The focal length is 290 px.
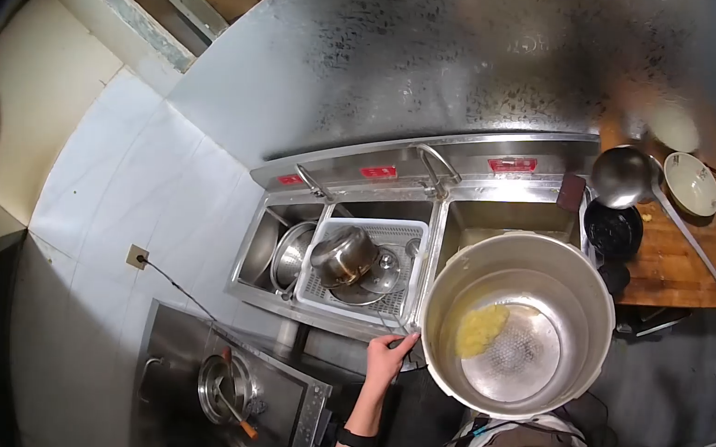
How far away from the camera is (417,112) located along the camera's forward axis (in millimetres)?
849

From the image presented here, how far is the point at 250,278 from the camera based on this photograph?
58.11 inches

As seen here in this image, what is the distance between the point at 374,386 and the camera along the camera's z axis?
0.398 meters

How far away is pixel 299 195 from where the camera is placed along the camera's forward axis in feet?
4.191

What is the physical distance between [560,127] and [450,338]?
615 mm

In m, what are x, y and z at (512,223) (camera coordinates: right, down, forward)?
(0.499, -0.004, 0.829)

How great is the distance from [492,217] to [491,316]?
1.169 feet

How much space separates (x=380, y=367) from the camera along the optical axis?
16.37 inches

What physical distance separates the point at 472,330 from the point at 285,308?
656 mm

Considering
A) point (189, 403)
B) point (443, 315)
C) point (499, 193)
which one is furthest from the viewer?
point (189, 403)

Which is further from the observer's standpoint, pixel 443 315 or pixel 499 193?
pixel 499 193

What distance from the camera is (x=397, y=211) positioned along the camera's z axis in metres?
0.950

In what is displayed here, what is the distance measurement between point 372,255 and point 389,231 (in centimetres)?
10.5

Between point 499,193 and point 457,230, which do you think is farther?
point 457,230

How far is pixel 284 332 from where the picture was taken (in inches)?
63.30

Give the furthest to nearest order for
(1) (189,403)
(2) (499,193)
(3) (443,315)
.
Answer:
1. (1) (189,403)
2. (2) (499,193)
3. (3) (443,315)

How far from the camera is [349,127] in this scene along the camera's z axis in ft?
3.260

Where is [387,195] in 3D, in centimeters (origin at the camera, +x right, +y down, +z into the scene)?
(10.2, -9.8, 99.2)

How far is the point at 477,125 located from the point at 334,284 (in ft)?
2.144

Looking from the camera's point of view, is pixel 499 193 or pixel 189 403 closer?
pixel 499 193

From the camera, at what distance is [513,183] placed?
0.748 m

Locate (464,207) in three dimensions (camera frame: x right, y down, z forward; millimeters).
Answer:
(337, -53, 861)

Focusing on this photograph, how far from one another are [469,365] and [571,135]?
2.116 ft
